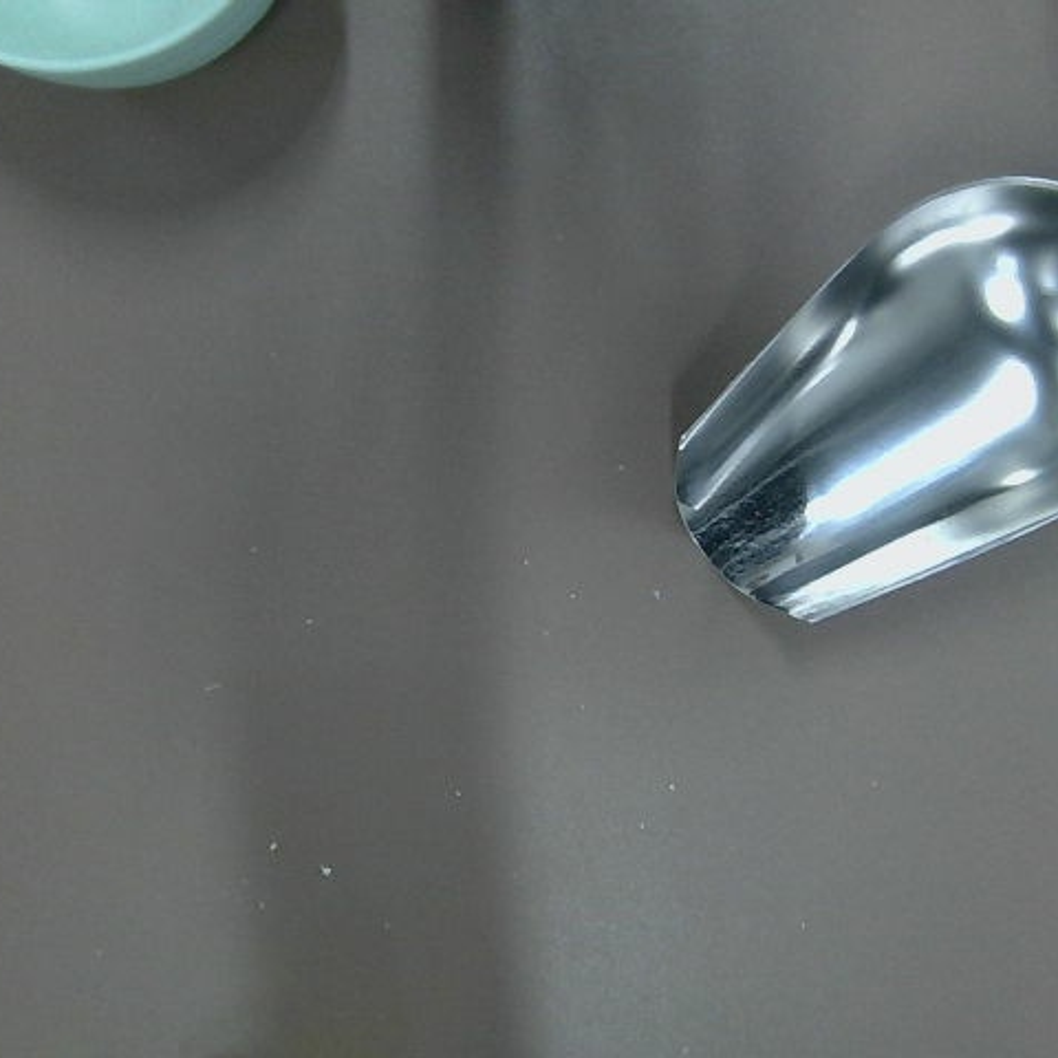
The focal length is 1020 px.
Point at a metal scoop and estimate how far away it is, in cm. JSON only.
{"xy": [931, 397], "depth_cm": 30.3}
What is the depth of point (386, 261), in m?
0.328
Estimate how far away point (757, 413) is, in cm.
31.4
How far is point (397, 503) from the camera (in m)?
0.330
